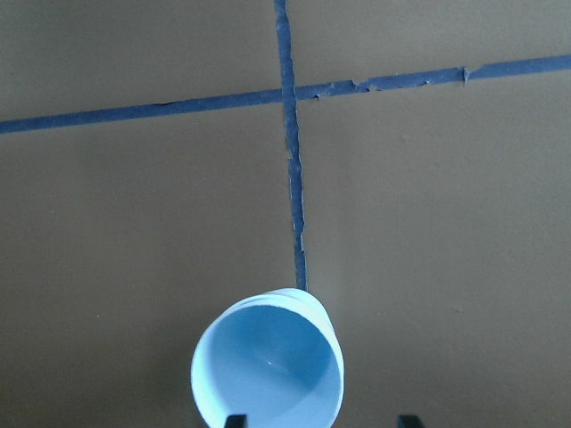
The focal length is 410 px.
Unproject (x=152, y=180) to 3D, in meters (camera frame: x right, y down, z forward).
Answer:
(-0.104, -0.025, 0.320)

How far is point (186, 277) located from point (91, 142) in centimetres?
13.1

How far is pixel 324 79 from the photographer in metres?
0.30

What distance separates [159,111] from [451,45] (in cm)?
22.1

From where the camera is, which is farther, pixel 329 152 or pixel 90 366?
pixel 90 366

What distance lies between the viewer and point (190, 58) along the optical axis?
1.035ft

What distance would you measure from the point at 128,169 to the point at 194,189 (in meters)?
0.06

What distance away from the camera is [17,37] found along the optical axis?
1.093ft

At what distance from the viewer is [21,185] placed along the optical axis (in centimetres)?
33.3

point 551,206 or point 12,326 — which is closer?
point 551,206

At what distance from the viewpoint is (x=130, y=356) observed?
323mm

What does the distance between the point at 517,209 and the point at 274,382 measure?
0.682 ft

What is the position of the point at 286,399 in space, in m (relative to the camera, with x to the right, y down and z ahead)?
(0.000, 0.124, 0.273)

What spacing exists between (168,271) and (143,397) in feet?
0.33

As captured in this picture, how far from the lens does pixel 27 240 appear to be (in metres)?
0.33

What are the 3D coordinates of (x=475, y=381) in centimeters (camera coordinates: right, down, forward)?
(13.4, 11.9, 29.1)

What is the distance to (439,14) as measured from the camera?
0.29 metres

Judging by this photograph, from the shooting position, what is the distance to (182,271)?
31.7 centimetres

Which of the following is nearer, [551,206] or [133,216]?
[551,206]

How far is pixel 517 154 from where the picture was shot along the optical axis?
28.7 cm

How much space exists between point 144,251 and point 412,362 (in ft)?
0.71
